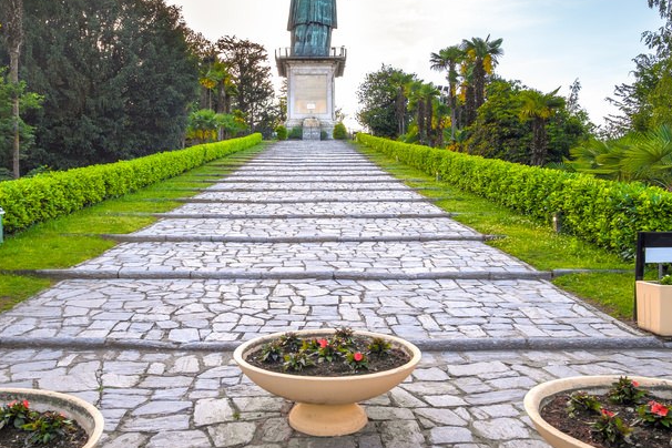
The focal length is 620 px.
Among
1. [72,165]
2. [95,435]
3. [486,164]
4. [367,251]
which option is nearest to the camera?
[95,435]

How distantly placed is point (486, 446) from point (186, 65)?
3222cm

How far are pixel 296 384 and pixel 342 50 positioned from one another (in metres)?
48.5

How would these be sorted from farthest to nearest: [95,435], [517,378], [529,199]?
[529,199]
[517,378]
[95,435]

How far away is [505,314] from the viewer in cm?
683

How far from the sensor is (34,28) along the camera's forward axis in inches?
1146

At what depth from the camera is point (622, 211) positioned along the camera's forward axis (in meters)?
9.10

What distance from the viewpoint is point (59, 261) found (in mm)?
8918

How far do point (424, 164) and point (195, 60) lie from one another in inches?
666

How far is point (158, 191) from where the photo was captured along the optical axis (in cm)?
1820

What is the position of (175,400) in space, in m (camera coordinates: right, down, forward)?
(-1.19, 1.31, 4.53)

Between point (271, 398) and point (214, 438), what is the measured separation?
0.72m

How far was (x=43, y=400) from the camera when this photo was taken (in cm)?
323

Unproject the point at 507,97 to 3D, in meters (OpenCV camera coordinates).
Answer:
(6.63, -4.96, 24.27)

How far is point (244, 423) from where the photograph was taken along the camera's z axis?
13.7ft

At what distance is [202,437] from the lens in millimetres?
3953

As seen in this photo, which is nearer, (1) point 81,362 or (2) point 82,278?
(1) point 81,362

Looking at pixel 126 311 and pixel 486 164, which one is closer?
pixel 126 311

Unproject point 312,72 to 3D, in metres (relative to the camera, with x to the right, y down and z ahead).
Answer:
(-1.94, -12.03, 48.56)

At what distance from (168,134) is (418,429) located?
1193 inches

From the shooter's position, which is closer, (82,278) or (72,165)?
(82,278)

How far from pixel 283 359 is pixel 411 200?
12.9 metres

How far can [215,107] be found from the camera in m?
63.3
